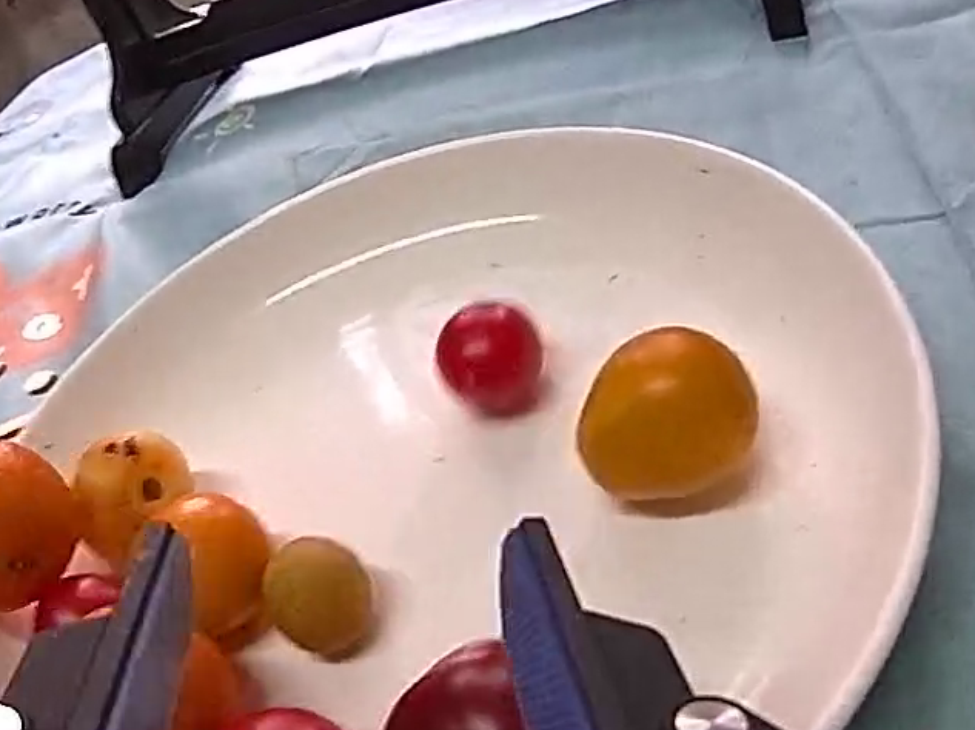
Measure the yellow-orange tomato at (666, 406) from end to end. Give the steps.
Physical size ≈ 3.8 cm
Edges: (666, 327), (666, 499)
Size in pixels = 499 − 327 = 172 px
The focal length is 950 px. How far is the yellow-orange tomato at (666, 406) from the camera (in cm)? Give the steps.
Depth = focal length × physical size ÷ size in pixels = 950 × 3.8 ÷ 172 = 21.0 cm
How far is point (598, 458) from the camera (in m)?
0.204
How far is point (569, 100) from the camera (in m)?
0.378
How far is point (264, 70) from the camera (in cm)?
56.3
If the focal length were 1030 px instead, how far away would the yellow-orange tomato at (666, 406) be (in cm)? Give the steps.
Depth = focal length × physical size ÷ size in pixels = 1030 × 3.8 ÷ 172 = 22.8 cm
